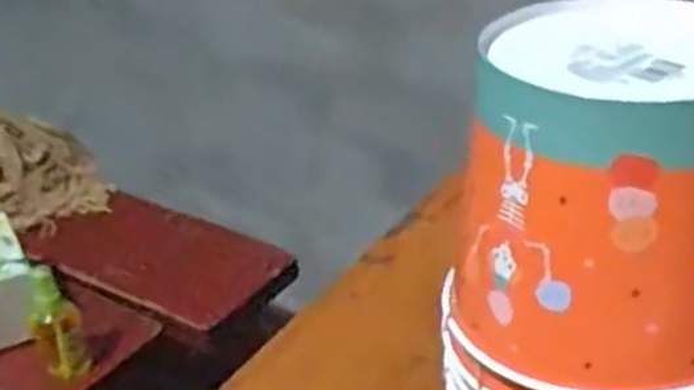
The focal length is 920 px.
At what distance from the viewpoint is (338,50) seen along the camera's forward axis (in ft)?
4.319

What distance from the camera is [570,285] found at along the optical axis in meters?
0.381

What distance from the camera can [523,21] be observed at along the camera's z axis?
445mm

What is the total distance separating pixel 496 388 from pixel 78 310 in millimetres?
597

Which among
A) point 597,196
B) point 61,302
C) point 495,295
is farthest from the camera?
point 61,302

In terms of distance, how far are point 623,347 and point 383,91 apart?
959mm

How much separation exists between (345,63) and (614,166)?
98.6 centimetres

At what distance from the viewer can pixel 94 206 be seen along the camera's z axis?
1.213 m

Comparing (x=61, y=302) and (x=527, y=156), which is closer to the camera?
(x=527, y=156)

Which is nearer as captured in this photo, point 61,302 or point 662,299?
point 662,299

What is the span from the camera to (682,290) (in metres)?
0.374

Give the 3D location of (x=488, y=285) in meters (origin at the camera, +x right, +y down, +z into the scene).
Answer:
(0.064, 0.041, 0.410)

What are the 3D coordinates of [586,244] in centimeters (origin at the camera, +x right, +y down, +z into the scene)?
(9.9, 2.0, 37.1)

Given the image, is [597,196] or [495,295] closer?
[597,196]

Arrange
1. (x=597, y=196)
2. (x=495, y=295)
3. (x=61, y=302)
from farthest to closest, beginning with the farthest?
1. (x=61, y=302)
2. (x=495, y=295)
3. (x=597, y=196)

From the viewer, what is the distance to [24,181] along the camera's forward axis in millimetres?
1197

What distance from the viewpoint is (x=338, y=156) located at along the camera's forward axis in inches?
54.34

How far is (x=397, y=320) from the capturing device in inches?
25.63

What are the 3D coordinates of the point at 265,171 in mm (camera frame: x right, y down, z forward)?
(-118, -33, 1416)

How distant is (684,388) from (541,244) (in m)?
0.094

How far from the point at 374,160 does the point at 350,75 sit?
127 mm

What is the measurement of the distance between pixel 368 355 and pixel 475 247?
0.757ft

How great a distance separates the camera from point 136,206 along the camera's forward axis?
4.111 feet
